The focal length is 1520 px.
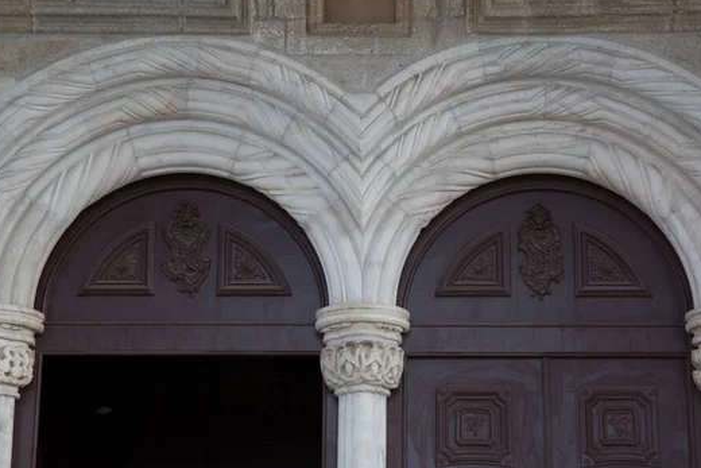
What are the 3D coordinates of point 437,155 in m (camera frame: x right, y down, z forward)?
(0.40, -0.36, 7.02)

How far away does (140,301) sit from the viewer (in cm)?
708

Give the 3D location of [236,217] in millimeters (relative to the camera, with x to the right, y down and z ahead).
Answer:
(-536, -76, 7150)

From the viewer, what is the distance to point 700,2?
692 centimetres

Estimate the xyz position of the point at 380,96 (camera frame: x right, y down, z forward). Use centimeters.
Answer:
(14, -62, 689)

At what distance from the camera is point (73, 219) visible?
709cm

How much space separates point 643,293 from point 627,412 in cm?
56

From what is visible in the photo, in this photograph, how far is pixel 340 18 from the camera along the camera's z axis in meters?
7.12

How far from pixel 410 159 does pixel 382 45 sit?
55cm

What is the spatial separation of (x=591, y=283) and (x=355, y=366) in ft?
3.89

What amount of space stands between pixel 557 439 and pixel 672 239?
105 centimetres

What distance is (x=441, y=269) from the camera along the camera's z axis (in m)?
7.04

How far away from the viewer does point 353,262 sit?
6.86 m

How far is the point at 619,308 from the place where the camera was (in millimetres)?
6961

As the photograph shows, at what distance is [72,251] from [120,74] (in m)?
0.87

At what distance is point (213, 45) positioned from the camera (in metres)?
6.99

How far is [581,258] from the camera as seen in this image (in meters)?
7.03

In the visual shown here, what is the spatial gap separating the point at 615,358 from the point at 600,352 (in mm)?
76
